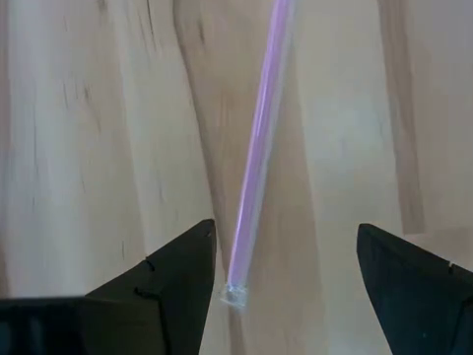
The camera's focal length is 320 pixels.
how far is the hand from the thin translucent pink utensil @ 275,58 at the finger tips 93mm
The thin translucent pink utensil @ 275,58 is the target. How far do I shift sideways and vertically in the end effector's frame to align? left 4mm, then up 58mm
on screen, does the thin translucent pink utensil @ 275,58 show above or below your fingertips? above
